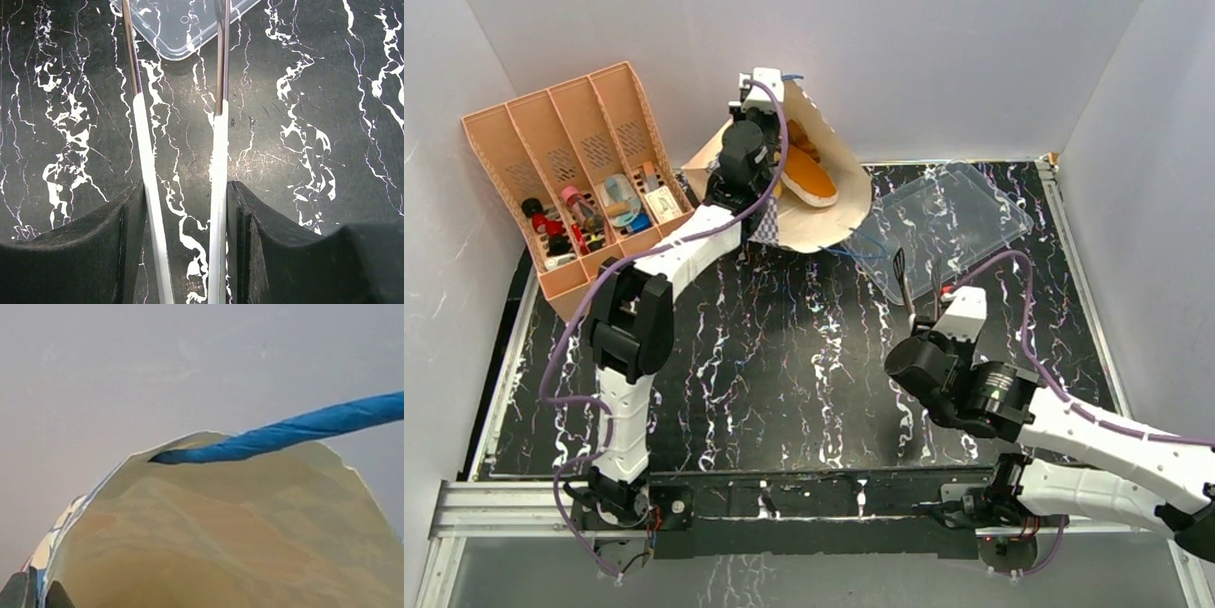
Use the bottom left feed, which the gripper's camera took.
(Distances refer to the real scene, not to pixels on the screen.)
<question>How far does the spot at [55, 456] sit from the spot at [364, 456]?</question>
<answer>Best guess: 17.7 cm.</answer>
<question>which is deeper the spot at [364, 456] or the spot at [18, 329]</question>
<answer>I think the spot at [364, 456].</answer>
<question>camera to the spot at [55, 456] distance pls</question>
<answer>33.7 cm from the camera.</answer>
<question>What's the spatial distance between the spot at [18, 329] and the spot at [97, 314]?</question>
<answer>Around 4.0 cm.</answer>
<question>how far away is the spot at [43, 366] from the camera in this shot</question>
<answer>About 31.0 cm from the camera.</answer>
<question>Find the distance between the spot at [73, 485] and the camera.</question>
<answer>Around 34.9 cm.</answer>
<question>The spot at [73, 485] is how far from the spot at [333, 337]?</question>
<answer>I'd say 15.8 cm.</answer>
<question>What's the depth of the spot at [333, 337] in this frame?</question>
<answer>Depth: 33.7 cm.</answer>
